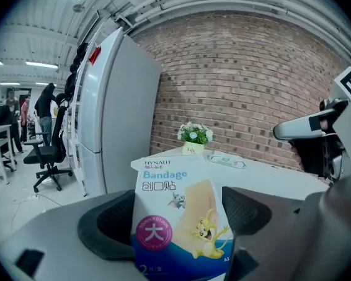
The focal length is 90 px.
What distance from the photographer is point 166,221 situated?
0.198 ft

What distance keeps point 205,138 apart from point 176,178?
0.41 meters

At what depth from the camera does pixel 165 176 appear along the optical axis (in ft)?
0.30

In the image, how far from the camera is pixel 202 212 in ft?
0.21

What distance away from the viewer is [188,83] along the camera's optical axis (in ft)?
2.62

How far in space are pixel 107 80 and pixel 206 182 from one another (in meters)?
0.70

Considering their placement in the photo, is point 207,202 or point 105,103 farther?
point 105,103

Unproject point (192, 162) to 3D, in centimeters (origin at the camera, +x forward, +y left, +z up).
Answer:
(10.7, -2.0, -2.6)

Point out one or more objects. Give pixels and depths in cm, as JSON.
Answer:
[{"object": "pack", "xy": [179, 227], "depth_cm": 5.7}]

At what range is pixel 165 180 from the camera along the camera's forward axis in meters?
0.09

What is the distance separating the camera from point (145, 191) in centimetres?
7.9

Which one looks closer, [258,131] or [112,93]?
[112,93]

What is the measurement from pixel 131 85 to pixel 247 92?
2.934 ft

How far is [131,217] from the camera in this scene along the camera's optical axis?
6.6 cm

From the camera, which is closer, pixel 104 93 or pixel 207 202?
pixel 207 202

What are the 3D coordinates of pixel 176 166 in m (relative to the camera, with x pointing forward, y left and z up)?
(0.102, -0.002, -0.029)

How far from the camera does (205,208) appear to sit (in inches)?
2.62

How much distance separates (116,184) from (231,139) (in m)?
1.00
